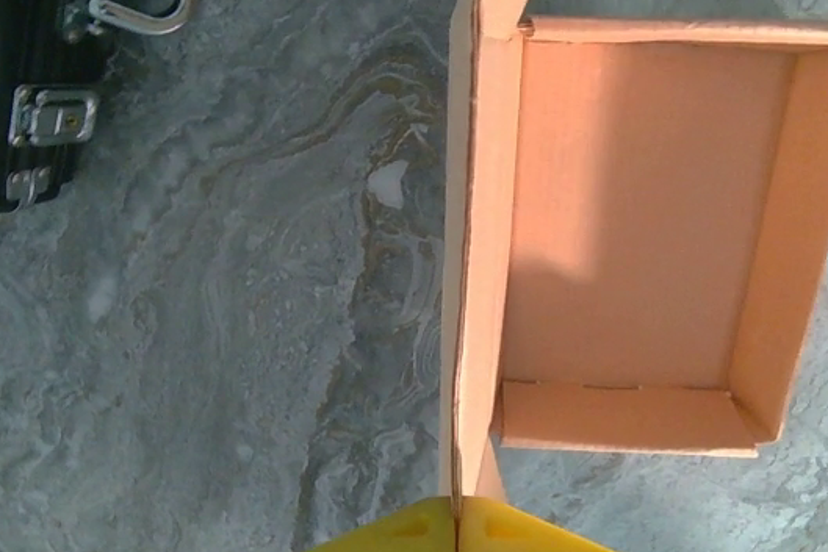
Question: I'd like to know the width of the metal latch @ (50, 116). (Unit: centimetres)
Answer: ~3.5cm.

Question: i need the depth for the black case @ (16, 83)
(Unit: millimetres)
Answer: ~239mm.

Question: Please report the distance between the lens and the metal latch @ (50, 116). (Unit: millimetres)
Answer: ~254mm.

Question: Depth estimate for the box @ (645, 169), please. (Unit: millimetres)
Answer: ~234mm.

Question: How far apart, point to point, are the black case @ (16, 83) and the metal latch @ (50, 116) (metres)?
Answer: ~0.017m.

